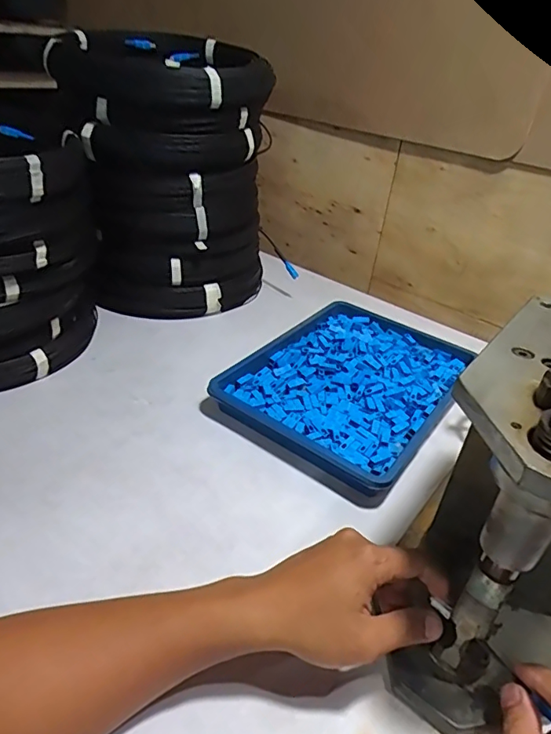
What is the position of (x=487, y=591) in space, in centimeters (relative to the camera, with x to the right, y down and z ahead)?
(13.4, 14.2, 32.0)

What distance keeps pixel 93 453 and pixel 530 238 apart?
727mm

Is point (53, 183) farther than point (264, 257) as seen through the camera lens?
No

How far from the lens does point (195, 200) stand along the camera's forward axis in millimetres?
682

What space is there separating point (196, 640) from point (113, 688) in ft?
0.179

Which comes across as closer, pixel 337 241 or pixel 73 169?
pixel 73 169

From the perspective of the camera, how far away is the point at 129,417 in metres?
0.582

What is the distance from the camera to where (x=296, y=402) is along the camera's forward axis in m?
0.622

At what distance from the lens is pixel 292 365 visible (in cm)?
66.9

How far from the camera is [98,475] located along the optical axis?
19.91 inches

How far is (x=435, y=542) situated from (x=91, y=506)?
12.39 inches

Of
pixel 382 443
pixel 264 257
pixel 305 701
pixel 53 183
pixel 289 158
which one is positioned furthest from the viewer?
pixel 289 158

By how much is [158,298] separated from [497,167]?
1.873ft

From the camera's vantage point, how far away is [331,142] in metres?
0.976

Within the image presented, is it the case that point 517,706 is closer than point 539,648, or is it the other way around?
point 517,706

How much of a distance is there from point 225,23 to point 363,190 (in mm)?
371

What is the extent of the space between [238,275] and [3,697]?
62.2 cm

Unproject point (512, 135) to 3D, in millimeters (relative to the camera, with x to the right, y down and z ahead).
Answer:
(360, -353, 770)

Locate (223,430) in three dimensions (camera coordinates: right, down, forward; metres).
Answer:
(-0.060, 0.074, 0.582)

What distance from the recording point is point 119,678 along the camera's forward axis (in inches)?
12.15

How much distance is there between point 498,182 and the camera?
0.811 m

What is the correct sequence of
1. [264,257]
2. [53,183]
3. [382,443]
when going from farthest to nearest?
[264,257], [382,443], [53,183]

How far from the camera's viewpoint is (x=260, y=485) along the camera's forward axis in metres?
0.522
